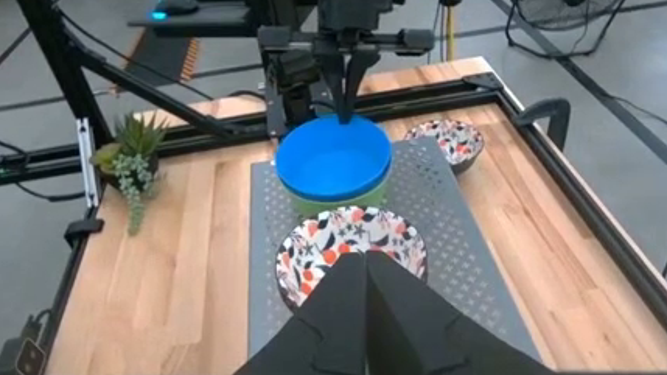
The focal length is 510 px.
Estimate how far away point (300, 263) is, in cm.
42.5
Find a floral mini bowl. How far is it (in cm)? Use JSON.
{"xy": [349, 229], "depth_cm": 43.4}
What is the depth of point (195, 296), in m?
0.68
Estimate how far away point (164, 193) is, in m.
0.86
